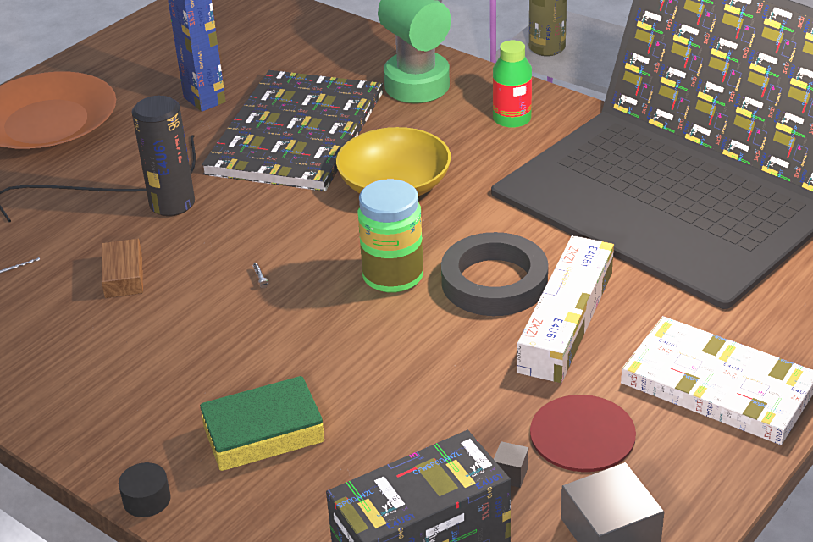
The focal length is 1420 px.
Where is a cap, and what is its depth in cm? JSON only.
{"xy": [144, 489], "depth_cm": 125.9}
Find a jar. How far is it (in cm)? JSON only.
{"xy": [390, 235], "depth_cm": 144.9}
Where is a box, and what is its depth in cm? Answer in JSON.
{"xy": [565, 309], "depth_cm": 140.7}
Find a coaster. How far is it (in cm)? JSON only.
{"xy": [583, 433], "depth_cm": 132.2}
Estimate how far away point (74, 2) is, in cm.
348.3
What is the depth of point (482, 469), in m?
1.19
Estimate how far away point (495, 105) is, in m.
1.74
